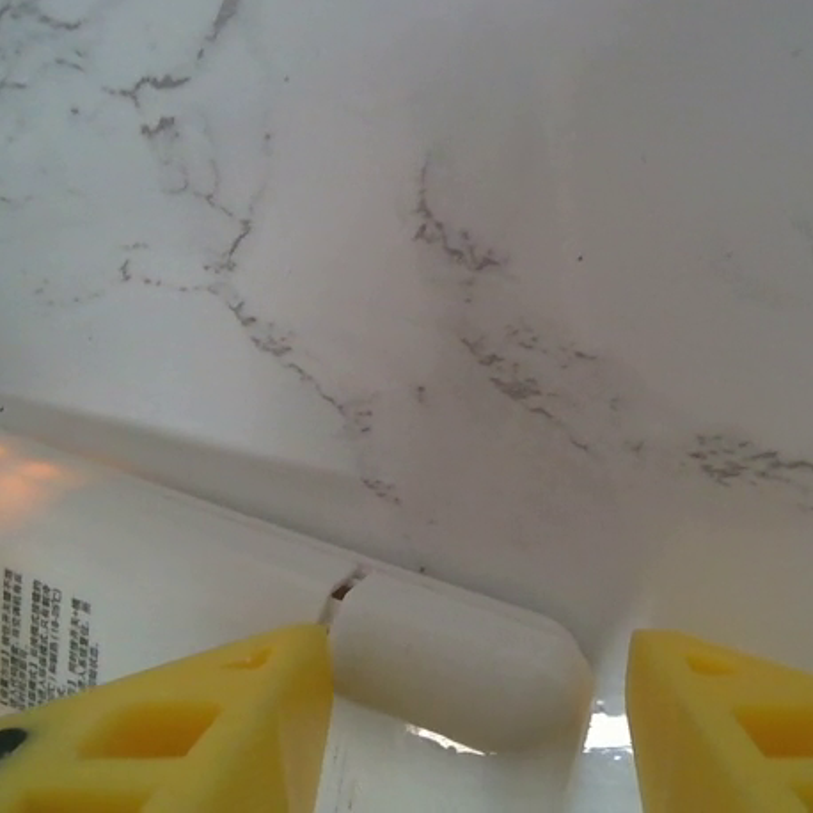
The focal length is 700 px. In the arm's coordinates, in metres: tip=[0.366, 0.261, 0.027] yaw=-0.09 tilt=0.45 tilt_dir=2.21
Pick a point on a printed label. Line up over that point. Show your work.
Printed label: pixel (47, 654)
Where the gripper would land: (483, 656)
Error right in the picture ≈ -0.072 m
Error up in the picture ≈ -0.007 m
Picture right, in the arm's axes = (cos(yaw), sin(yaw)) = (cos(-0.09), sin(-0.09)) = (0.996, -0.090)
Picture up, in the arm's axes = (-sin(yaw), cos(yaw)) = (0.090, 0.996)
Move = error right × picture right + error up × picture up = -0.072 × (0.996, -0.090) + (-0.007) × (0.090, 0.996) = (-0.072, 0.000) m
New position = tip + move = (0.366, 0.261) + (-0.072, 0.000) = (0.294, 0.261) m
Length of the move = √((-0.072)² + 0.000²) = 0.072 m
Already lined up (within 0.02 m)? 0.072 ≥ 0.02, so no
